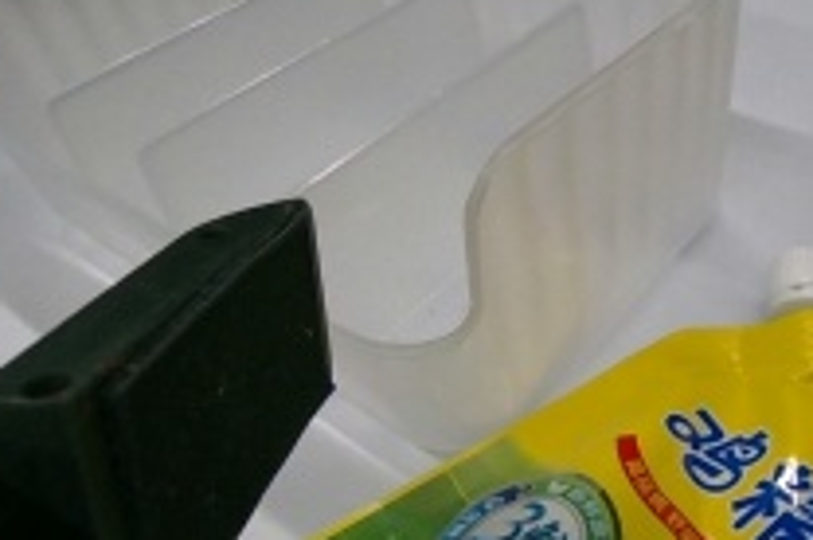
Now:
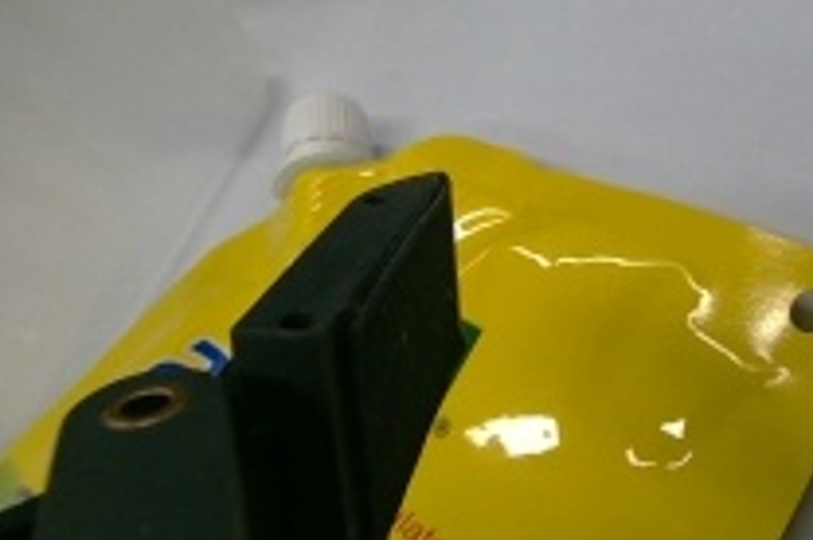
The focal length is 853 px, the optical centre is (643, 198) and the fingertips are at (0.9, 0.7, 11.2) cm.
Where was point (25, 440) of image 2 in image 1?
[536, 429]
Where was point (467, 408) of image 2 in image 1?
out of view
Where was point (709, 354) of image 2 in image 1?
out of view
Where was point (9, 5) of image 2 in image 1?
[674, 101]
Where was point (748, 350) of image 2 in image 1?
out of view
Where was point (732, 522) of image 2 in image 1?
out of view
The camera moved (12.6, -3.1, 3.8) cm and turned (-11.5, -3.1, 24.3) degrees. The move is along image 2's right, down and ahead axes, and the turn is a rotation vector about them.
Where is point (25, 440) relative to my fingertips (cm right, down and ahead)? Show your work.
Same point in image 1: (536, 429)
Lens distortion: small
With the camera's turn undone = (536, 429) rotated by (11.5, 3.1, -24.3) degrees = (650, 270)
Disparity in x = 650 - 25 = 625 px
Pixels from centre = 650 - 643 = 7 px
Depth = (focal length × move right - pixels from centre × move ahead) / disparity = (853 × 12.6 - 7 × 3.8) / 625 = (10747.8 - 26.6) / 625 = 10721.2 / 625 = 17.2 cm
Right of the camera = (x - centre x) × depth / focal length = (25 - 643) × 17.2 / 853 = -12.5 cm
Down from the camera = (y - centre y) × depth / focal length = (440 - 198) × 17.2 / 853 = 4.9 cm
Offset = (right, down, depth) - fingertips = (-12.5, 4.9, 17.2) - (0.9, 0.7, 11.2) = (-13.4, 4.2, 6.0) cm
Would the fingertips close on that exact spot? no
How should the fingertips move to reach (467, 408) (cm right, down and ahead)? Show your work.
Same point in image 1: out of view, so can't triangulate
Depth by eye ≈ 13.8 cm
Right of the camera = (x - centre x) × depth / focal length = (467 - 643) × 13.8 / 853 = -2.8 cm
Down from the camera = (y - centre y) × depth / focal length = (408 - 198) × 13.8 / 853 = 3.4 cm
Offset = (right, down, depth) - fingertips = (-2.8, 3.4, 13.8) - (0.9, 0.7, 11.2) = (-3.7, 2.7, 2.6) cm
Would the fingertips close on that exact spot? no
